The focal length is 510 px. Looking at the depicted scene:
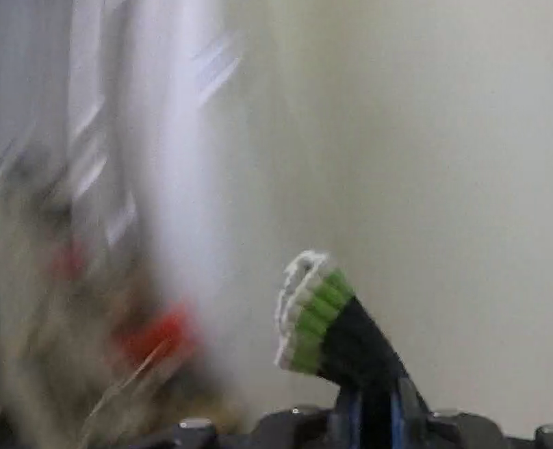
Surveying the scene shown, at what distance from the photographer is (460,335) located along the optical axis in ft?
1.591

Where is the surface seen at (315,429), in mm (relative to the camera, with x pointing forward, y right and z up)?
(94, 7, -40)

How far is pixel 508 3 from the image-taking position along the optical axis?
15.11 inches

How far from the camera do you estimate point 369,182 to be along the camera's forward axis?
56.4 centimetres

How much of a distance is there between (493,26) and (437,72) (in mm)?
76

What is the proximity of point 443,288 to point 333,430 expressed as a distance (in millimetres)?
434

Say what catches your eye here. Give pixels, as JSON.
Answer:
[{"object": "black sock", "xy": [353, 334]}]

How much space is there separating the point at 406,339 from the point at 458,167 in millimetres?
206

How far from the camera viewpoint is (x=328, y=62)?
0.591 metres

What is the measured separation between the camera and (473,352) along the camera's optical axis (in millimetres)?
472

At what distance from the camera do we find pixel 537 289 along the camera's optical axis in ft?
1.318

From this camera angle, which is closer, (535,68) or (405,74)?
(535,68)

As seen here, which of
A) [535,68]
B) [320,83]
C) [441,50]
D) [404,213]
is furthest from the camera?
[320,83]

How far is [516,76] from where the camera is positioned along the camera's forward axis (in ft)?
1.287

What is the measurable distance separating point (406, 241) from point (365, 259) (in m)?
0.070

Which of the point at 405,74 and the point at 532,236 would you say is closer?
the point at 532,236

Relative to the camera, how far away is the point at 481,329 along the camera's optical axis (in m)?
0.461

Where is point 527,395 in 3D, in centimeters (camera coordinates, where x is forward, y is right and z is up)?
(42.1, 23.3, -16.2)
